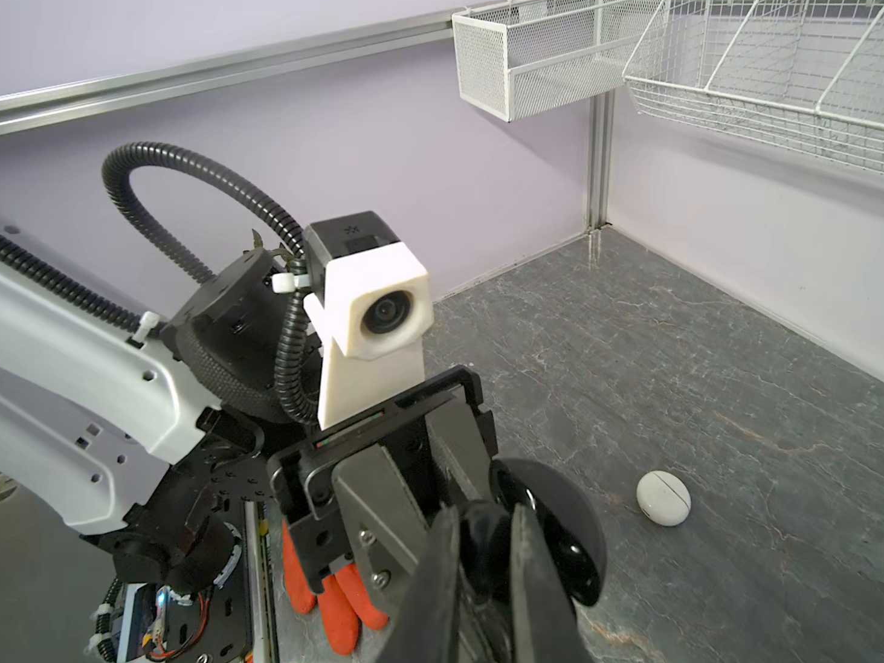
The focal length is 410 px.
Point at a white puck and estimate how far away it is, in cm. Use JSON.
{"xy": [661, 492], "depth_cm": 40.9}
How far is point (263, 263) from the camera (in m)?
0.208
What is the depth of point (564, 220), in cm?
86.0
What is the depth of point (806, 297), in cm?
56.5
